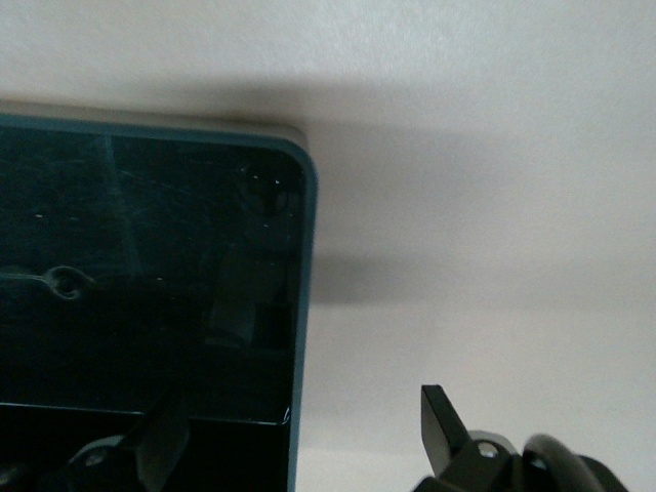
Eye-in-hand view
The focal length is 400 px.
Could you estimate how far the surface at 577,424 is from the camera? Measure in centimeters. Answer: The depth at the surface at 577,424 is 29.2 centimeters.
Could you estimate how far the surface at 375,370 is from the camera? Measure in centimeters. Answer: The depth at the surface at 375,370 is 27.5 centimeters.
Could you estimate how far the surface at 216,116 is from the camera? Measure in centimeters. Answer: The depth at the surface at 216,116 is 20.7 centimeters.
